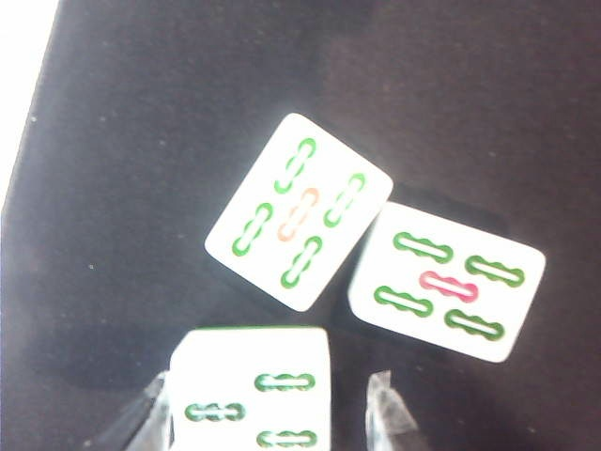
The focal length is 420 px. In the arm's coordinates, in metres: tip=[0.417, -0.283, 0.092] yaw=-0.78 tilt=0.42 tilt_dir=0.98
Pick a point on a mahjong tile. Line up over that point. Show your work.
Mahjong tile: at (254, 395)
Where the gripper would land: (283, 351)
Gap right in the picture ≈ -0.007 m
Gap up in the picture ≈ -0.013 m
Picture right, in the arm's axes = (cos(yaw), sin(yaw)) = (cos(-0.78), sin(-0.78)) = (0.711, -0.703)
Picture up, in the arm's axes = (-sin(yaw), cos(yaw)) = (0.703, 0.711)
Move = gap right × picture right + gap up × picture up = -0.007 × (0.711, -0.703) + (-0.013) × (0.703, 0.711) = (-0.014, -0.004) m
New position = tip + move = (0.417, -0.283) + (-0.014, -0.004) = (0.403, -0.287) m
Distance to move = √((-0.014)² + (-0.004)²) = 0.015 m
Lined up before the move (within 0.02 m)? 0.015 < 0.02, so yes
